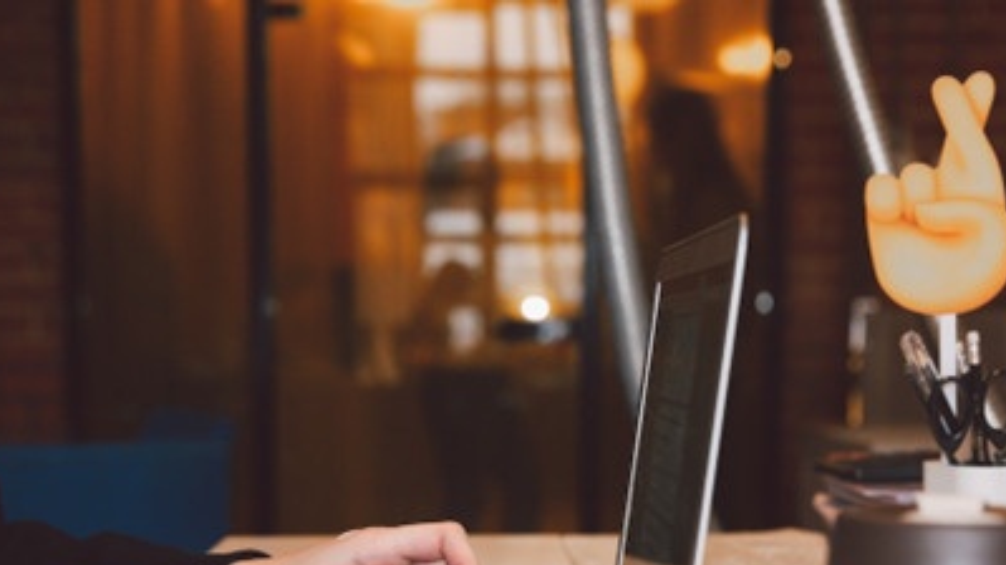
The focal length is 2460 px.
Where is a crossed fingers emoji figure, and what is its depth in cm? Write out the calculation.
Position in the image: (946, 213)
Edge pixels: (929, 314), (974, 74)
Size in pixels = sqrt((974 - 929)^2 + (314 - 74)^2) = 244 px
Physical size: about 11.8 cm
Distance = focal length * physical size / size in pixels = 2460 * 11.8 / 244 = 119.0 cm
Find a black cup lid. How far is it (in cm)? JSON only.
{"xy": [954, 553], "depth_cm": 83.6}
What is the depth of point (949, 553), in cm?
83.6
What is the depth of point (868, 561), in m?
0.849
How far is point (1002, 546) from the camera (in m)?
0.836
